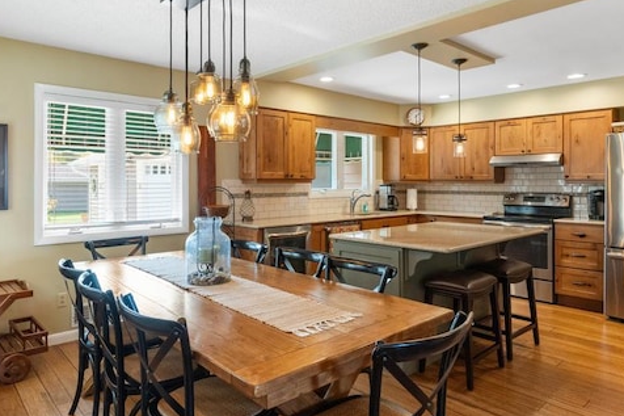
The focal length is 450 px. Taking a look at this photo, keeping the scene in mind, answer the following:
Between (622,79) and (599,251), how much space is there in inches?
74.1

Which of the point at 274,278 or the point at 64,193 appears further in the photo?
the point at 64,193

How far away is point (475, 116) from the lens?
609cm

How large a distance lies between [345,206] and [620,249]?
3.12 m

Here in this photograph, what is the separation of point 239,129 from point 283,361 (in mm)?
1258

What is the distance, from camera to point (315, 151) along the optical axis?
5.51 metres

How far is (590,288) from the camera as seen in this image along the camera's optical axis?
473 centimetres

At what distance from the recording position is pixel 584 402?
2.79m

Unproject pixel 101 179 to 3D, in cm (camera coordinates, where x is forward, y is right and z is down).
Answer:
(384, -185, -26)

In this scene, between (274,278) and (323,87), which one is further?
(323,87)

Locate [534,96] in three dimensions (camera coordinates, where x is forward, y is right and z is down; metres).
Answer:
(5.53, 2.73, -1.38)

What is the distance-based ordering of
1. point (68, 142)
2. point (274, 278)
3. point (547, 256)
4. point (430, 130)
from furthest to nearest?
point (430, 130) > point (547, 256) > point (68, 142) > point (274, 278)

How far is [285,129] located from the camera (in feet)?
16.5

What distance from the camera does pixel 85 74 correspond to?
364cm

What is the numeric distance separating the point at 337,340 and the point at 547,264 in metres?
4.24

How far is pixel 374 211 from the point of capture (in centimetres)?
647

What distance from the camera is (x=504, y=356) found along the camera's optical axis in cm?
338

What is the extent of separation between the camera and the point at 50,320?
11.7 ft

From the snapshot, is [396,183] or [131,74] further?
[396,183]

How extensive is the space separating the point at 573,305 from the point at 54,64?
5.49 m

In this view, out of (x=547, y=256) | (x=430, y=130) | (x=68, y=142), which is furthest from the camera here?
(x=430, y=130)

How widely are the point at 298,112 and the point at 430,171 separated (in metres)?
2.36

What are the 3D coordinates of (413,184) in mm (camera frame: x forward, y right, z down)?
(7008, 1577, -379)
